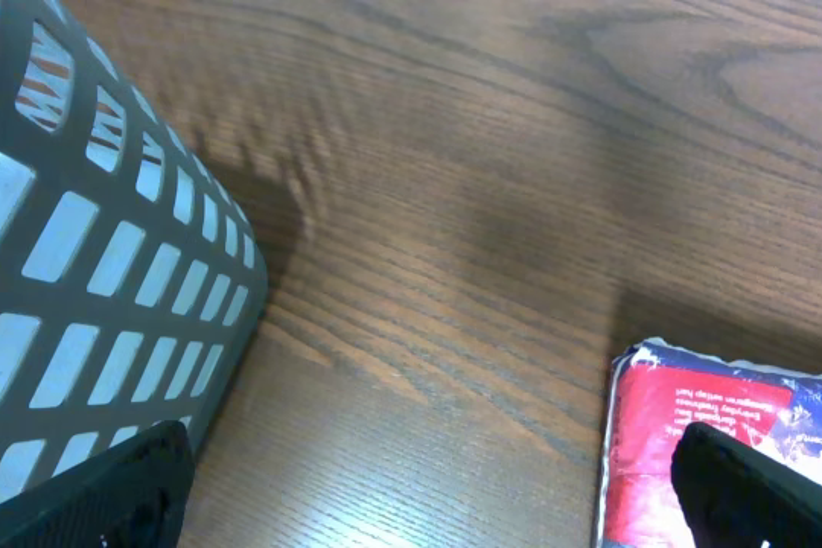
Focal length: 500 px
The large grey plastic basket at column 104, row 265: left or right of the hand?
left
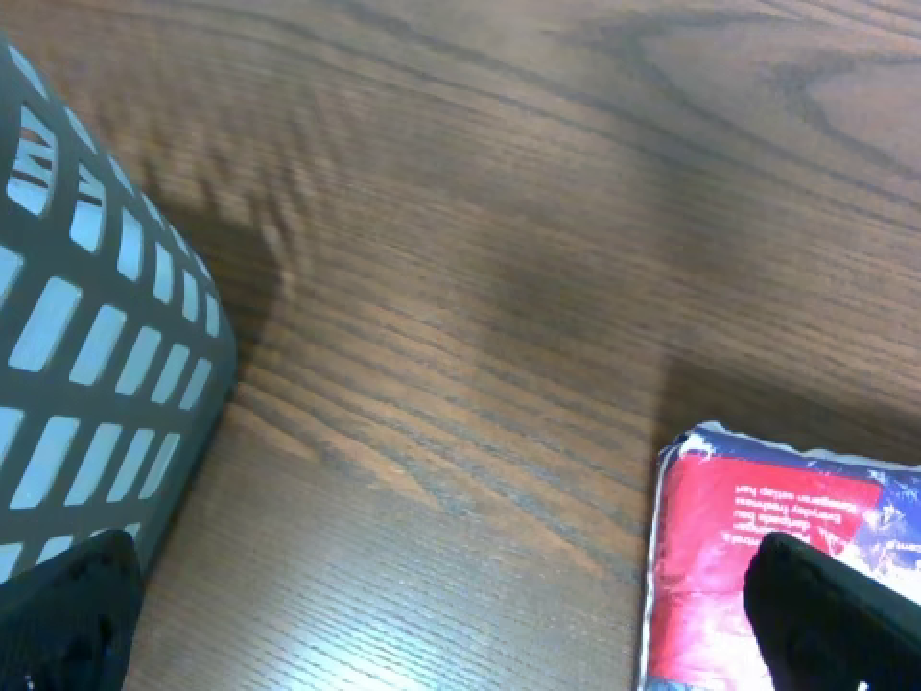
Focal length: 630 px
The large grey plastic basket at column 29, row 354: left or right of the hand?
left
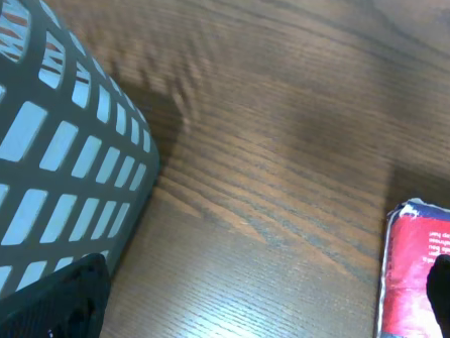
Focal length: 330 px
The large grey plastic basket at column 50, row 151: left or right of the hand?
left
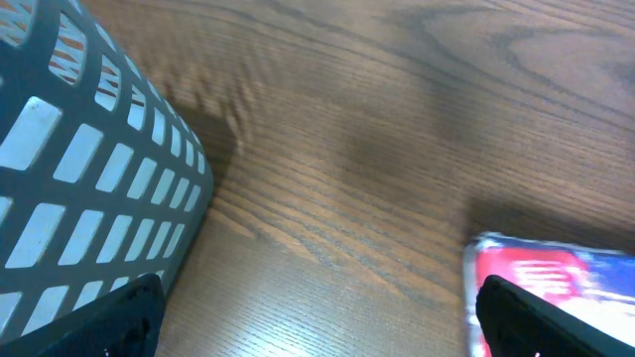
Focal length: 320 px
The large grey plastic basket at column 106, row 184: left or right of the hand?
left
